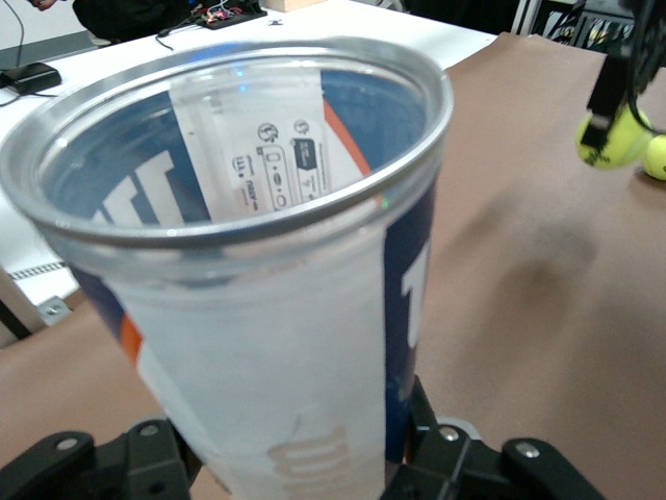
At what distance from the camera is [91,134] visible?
0.351 feet

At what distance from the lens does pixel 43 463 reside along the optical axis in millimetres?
96

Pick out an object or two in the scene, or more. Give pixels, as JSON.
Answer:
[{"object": "clear tennis ball can", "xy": [260, 270]}]

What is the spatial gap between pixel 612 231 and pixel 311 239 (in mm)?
559

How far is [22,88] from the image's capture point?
0.757 m

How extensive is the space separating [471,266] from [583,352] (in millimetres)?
136

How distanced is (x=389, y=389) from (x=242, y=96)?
0.098m

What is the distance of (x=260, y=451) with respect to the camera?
0.313 feet

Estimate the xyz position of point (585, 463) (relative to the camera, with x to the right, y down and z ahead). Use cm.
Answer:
(19.1, 16.0, 30.7)

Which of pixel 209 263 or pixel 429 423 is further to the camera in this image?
pixel 429 423

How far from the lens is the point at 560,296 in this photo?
424mm

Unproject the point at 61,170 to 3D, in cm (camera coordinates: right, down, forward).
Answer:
(-6.7, -2.0, 9.7)

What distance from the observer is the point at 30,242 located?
0.481 m

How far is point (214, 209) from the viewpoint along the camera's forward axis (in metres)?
0.142

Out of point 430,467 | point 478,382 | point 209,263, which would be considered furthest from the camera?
point 478,382

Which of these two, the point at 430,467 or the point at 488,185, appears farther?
the point at 488,185

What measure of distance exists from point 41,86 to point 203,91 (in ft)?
2.895

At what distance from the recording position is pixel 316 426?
0.301ft
